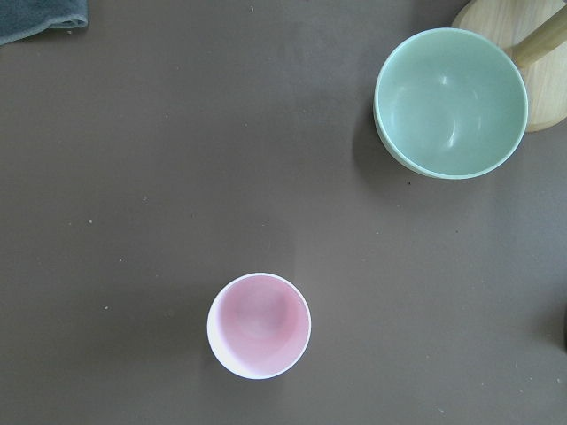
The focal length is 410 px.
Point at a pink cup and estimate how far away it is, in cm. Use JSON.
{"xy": [259, 322], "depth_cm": 38.0}
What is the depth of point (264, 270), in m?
0.386
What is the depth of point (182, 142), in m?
0.395
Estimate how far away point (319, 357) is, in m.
0.381
